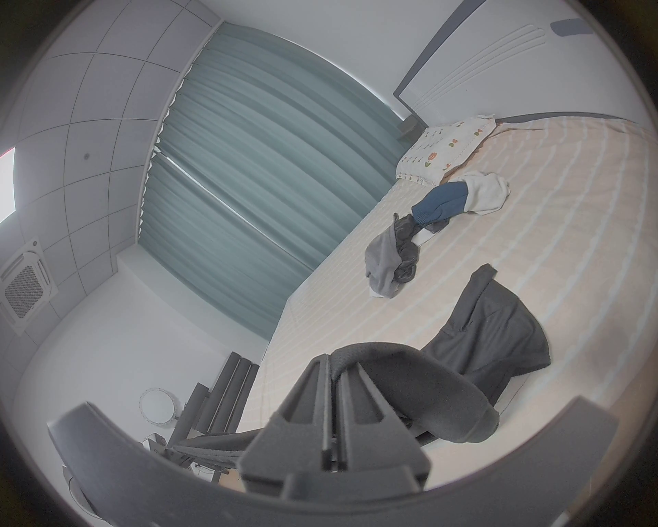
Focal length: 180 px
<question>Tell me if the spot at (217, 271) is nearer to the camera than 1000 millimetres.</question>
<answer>No.</answer>
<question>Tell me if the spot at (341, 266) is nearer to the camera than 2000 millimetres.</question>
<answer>Yes.</answer>
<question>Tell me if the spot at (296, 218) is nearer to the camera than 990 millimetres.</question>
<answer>No.</answer>
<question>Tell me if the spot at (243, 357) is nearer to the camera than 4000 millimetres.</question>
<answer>Yes.</answer>
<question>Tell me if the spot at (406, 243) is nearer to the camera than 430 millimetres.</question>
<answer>No.</answer>
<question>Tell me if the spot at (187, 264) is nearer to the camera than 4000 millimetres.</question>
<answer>Yes.</answer>
